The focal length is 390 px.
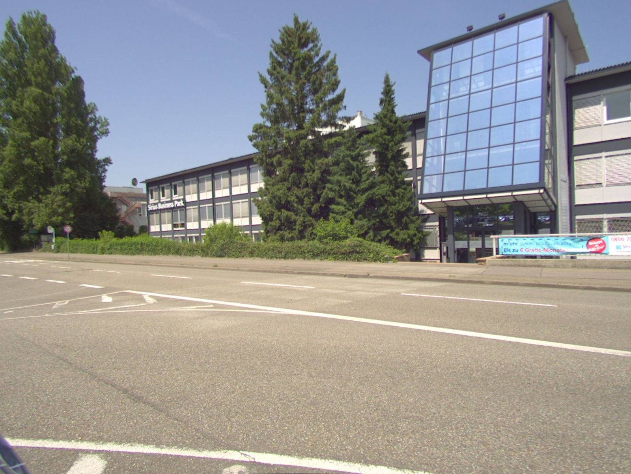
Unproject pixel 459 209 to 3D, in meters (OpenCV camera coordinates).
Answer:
(8.19, -1.55, 22.84)

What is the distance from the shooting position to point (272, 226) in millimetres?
28418

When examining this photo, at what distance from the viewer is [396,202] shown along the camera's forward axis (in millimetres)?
26655

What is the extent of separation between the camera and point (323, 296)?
1048 centimetres

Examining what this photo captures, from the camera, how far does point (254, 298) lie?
10165 mm

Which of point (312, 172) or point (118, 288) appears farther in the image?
point (312, 172)

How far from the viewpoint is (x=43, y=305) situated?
9498mm

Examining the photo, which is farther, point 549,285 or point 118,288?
point 118,288

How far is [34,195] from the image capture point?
5699 centimetres

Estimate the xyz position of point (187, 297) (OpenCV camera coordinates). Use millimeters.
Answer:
(-3469, 1599, 10527)

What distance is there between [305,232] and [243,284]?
1491 cm

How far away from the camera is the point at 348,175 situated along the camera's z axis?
2522 centimetres

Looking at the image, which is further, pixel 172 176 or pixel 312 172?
pixel 172 176

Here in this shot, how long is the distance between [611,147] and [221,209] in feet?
120

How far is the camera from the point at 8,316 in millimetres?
8091

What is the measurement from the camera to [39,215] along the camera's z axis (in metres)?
49.4

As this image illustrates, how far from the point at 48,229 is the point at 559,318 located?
52191mm

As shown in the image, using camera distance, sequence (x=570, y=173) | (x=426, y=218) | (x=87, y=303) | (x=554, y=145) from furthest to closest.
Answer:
(x=426, y=218)
(x=570, y=173)
(x=554, y=145)
(x=87, y=303)

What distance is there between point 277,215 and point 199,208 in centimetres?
2399

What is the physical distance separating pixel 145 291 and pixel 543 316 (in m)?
10.6

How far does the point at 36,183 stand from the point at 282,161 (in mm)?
40201

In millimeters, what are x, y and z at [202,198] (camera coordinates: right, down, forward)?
(-14373, -4715, 49095)

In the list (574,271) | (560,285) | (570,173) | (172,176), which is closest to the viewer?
(560,285)
